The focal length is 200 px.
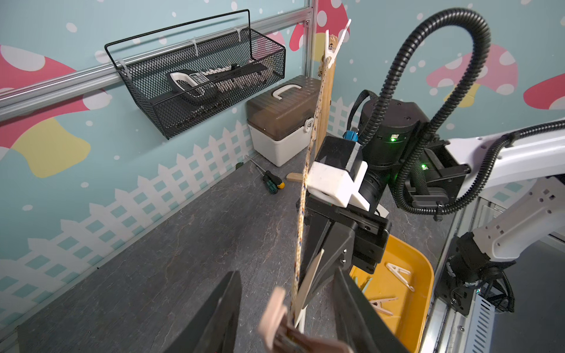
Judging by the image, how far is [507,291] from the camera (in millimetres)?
486

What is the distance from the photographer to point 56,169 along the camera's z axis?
0.43 metres

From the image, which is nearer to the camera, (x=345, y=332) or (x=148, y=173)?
(x=345, y=332)

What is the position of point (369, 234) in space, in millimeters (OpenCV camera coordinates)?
(89, 63, 208)

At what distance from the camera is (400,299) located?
48.7cm

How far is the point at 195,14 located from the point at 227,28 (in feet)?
0.30

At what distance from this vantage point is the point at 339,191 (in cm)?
14.2

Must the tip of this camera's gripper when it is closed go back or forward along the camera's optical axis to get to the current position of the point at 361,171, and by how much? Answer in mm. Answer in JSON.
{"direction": "forward", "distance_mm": 72}

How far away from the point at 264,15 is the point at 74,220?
2.522 feet

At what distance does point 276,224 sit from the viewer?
0.64 metres

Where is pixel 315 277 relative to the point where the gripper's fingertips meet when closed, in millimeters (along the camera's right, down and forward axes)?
(26, 37, 78)

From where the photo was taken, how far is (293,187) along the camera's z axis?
73.5 centimetres

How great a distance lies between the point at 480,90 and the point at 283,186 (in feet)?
2.07

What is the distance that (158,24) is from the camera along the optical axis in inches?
18.09

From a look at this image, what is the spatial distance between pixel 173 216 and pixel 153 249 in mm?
104

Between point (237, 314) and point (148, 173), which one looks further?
point (148, 173)

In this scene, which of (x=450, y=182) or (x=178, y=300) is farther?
(x=178, y=300)

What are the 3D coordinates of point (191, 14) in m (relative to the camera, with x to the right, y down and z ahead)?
(-0.238, -0.372, 0.499)

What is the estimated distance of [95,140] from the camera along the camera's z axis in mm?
463

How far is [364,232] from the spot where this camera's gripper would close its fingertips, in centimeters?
14.2

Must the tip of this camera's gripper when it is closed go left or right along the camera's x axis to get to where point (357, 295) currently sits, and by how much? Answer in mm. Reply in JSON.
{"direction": "right", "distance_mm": 28}

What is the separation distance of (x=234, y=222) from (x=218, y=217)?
6.0 cm

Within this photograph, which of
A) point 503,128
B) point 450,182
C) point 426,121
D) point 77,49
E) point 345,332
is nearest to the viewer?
point 345,332

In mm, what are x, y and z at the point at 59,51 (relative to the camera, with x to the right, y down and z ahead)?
(-421, -209, 367)

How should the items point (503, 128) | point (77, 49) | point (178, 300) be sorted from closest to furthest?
1. point (77, 49)
2. point (178, 300)
3. point (503, 128)

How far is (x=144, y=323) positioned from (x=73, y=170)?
37.5 cm

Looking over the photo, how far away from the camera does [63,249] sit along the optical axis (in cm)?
50.5
